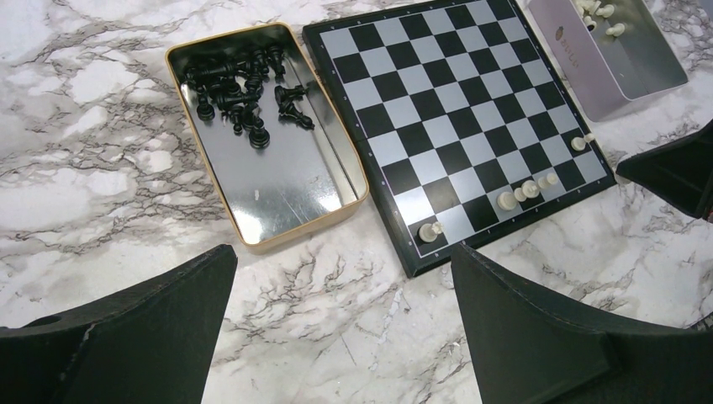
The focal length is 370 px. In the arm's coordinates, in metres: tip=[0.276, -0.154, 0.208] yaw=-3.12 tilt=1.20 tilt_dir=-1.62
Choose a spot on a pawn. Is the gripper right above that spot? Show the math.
Pawn: at (431, 229)
Going straight down, the gripper lands at: (308, 294)
Offset right in the picture ≈ 0.110 m
Offset up in the picture ≈ 0.059 m
Picture right, in the arm's axes = (cos(yaw), sin(yaw)) = (cos(-3.12), sin(-3.12)) = (-1.000, -0.022)
Picture up, in the arm's axes = (-sin(yaw), cos(yaw)) = (0.022, -1.000)
Move = offset right × picture right + offset up × picture up = 0.110 × (-1.000, -0.022) + 0.059 × (0.022, -1.000) = (-0.109, -0.061) m
Target = tip + move = (0.276, -0.154) + (-0.109, -0.061) = (0.167, -0.215) m
Distance to move = √((-0.109)² + (-0.061)²) = 0.125 m
Lined up (within 0.02 m)? 0.125 ≥ 0.02, so no
